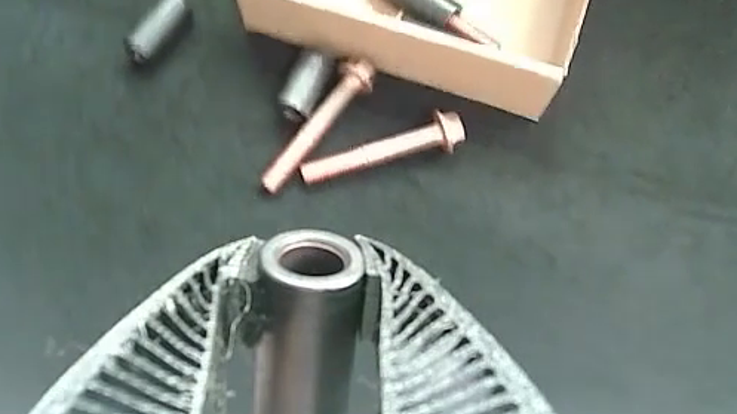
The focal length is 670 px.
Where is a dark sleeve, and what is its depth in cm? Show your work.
Position in the image: (307, 343)
Endpoints: (247, 330), (355, 348)
Span in pixels = √((355 - 247)² + (348 - 330)²) = 109 px
Physical span ≈ 2.0 cm
Depth = focal length · physical span / span in pixels = 670 · 2.0 / 109 = 12.3 cm
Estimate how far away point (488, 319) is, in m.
0.295
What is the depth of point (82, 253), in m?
0.316
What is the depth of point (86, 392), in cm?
8.9
